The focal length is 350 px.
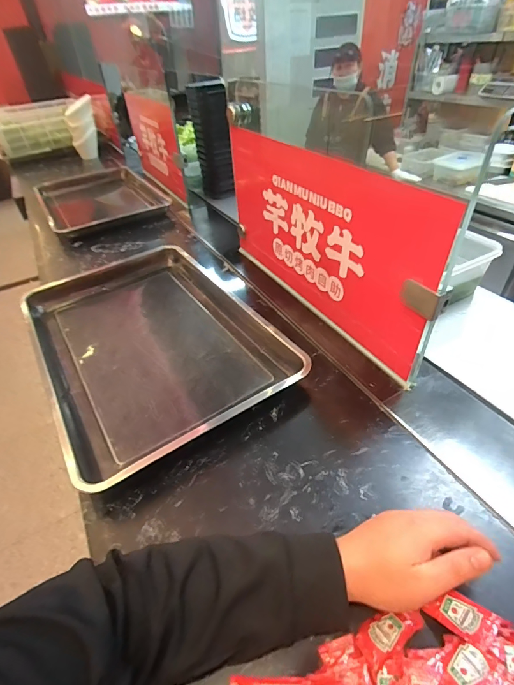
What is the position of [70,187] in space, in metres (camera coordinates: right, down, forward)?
(-0.683, -0.566, 1.299)

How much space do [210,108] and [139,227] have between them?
0.417m

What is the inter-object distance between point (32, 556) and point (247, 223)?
61.82 inches

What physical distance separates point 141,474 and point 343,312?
44.2 centimetres

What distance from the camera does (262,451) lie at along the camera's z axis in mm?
525

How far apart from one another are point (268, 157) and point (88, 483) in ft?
2.084

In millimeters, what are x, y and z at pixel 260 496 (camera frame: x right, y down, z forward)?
(5, 205, 473)

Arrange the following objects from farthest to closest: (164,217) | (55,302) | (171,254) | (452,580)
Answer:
(164,217) → (171,254) → (55,302) → (452,580)

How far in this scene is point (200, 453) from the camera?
1.715 ft

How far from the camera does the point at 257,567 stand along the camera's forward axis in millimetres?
335

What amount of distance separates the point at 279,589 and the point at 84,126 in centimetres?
186.0

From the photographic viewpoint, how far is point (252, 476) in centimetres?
49.5

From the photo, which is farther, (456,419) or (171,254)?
(171,254)

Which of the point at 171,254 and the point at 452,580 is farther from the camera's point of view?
the point at 171,254

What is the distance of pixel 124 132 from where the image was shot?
1673 millimetres

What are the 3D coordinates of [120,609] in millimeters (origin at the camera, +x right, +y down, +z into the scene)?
(-118, 230, 306)

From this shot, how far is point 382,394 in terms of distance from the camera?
58.8cm

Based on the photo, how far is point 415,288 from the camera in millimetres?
501

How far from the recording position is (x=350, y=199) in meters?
0.554

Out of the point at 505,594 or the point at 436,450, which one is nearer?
the point at 505,594

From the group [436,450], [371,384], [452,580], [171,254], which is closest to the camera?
[452,580]

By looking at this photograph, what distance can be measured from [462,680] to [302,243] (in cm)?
63.5

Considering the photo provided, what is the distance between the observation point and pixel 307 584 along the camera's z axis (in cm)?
33.5
